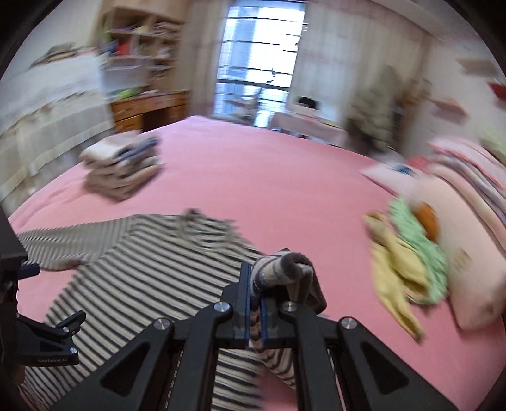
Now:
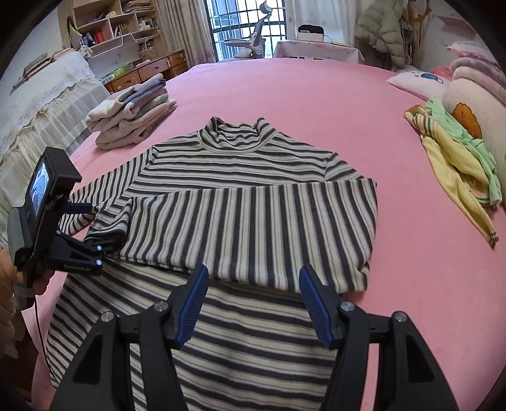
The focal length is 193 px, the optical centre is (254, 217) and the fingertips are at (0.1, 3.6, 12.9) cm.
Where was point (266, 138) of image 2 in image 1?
[227, 242]
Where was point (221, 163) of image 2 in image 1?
[186, 256]
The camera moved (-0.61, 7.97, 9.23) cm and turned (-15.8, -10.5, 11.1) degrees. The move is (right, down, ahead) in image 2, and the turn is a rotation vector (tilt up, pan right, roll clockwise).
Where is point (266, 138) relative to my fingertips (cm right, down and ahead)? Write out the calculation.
In image 1: (227, 242)
Lens distortion: too large to triangulate
Depth ≈ 32.2 cm
Right of the camera ≈ 2.2 cm
Down from the camera ≈ -13.9 cm
From the fingertips = (right, down, depth) − fingertips = (2.2, -13.9, 32.2) − (0.1, 3.6, 12.9) = (2.1, -17.5, 19.3) cm
Between the fingers? no
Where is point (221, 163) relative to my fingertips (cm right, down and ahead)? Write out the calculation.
In image 1: (186, 256)
Lens distortion: too large to triangulate
Depth ≈ 30.9 cm
Right of the camera ≈ -5.4 cm
Down from the camera ≈ -8.9 cm
From the fingertips = (right, down, depth) − fingertips = (-5.4, -8.9, 30.9) − (0.1, 3.6, 12.9) = (-5.5, -12.5, 18.0) cm
Between the fingers? no
